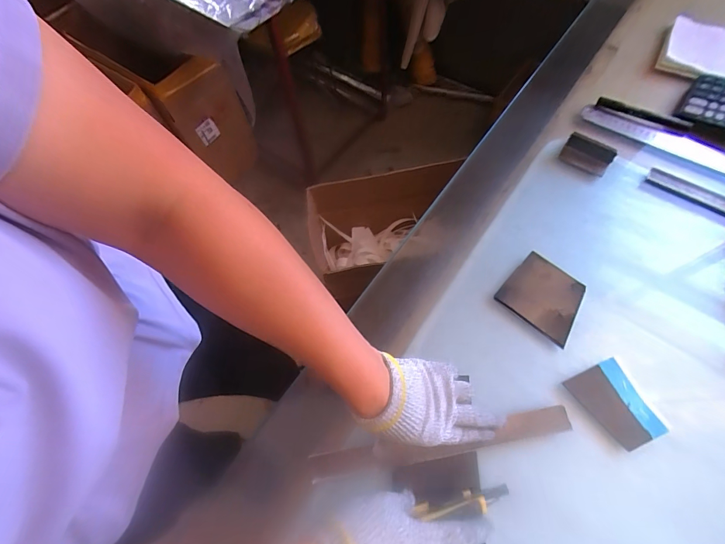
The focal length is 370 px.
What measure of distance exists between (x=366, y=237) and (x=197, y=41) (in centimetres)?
77.9

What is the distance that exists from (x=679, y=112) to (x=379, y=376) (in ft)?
2.356

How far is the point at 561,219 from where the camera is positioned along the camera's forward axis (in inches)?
21.45

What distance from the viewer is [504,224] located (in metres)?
0.545

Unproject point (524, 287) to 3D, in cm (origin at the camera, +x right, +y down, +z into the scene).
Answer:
(21.9, 2.1, 49.3)

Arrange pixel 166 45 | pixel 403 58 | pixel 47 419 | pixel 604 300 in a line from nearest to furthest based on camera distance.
pixel 47 419, pixel 604 300, pixel 166 45, pixel 403 58

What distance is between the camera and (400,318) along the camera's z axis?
0.483m

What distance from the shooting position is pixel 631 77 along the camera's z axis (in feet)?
2.296

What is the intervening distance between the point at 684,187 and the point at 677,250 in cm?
12.7

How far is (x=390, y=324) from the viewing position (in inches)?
19.03

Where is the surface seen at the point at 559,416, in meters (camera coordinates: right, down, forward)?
(0.227, 0.166, 0.421)

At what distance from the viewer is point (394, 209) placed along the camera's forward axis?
1077mm

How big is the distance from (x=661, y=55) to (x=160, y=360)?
0.997 m

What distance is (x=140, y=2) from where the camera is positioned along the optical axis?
1.079m

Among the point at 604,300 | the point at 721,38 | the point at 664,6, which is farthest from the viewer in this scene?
the point at 664,6

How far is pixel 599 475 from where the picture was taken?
0.400 metres

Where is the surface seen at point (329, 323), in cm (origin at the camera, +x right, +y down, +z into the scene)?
(-2.6, 4.1, 28.8)

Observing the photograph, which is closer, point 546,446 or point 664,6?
point 546,446

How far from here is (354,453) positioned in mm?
409

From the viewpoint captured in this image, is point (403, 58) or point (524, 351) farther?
point (403, 58)

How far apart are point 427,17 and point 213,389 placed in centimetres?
165.4

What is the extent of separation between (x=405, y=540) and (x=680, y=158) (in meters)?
0.710

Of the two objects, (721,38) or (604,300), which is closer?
(604,300)
